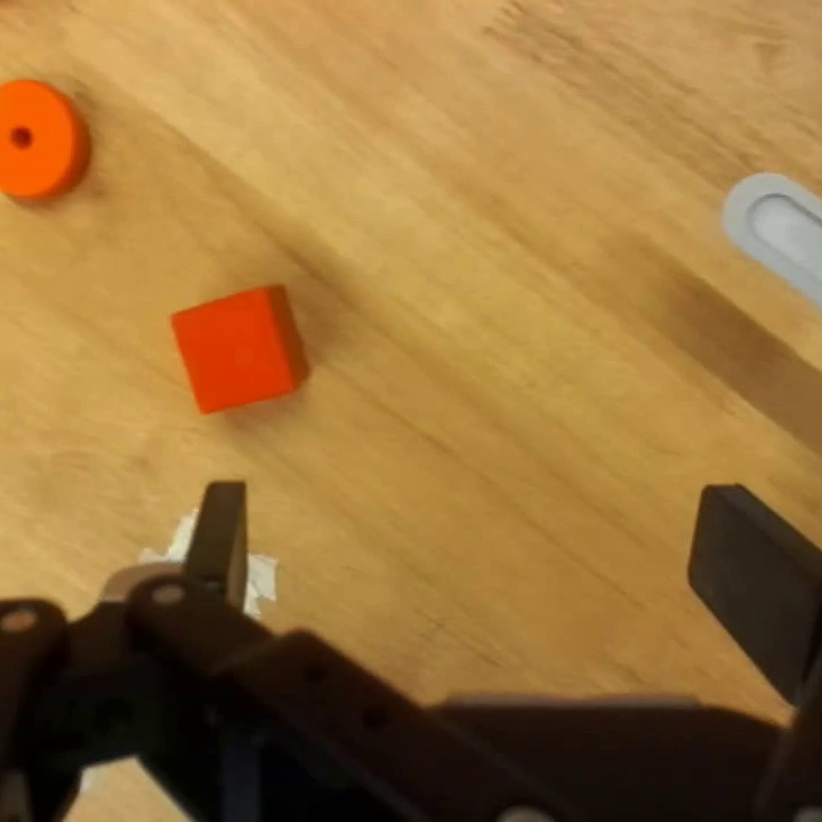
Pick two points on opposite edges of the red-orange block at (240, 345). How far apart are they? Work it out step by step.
True size ≈ 3.3 cm
Opposite edges: (225, 297), (257, 401)
Apparent size = sqrt((257 - 225)^2 + (401 - 297)^2) = 109 px
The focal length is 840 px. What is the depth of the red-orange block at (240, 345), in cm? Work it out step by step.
Distance from the camera = focal length * true size / apparent size = 840 * 3.3 / 109 = 25.4 cm
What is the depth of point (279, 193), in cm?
27.1
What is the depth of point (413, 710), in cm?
8.6
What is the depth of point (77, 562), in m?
0.31
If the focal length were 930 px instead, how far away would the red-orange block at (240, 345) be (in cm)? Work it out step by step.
Distance from the camera = focal length * true size / apparent size = 930 * 3.3 / 109 = 28.2 cm
